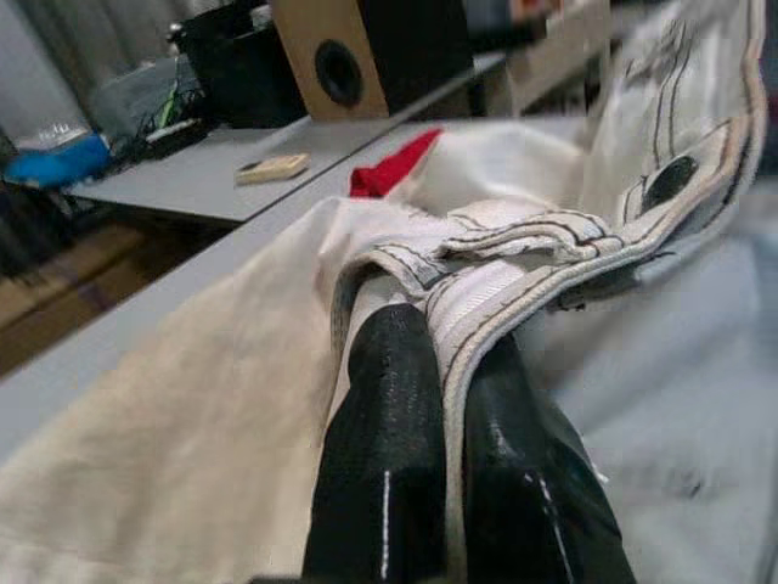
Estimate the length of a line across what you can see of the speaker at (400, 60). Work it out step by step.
Real span ≈ 32.2 cm
Endpoints: (289, 60), (471, 60)
Span in the image = 471 − 289 = 182 px
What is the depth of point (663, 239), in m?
0.081
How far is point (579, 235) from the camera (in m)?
0.086
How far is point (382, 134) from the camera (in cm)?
74.0
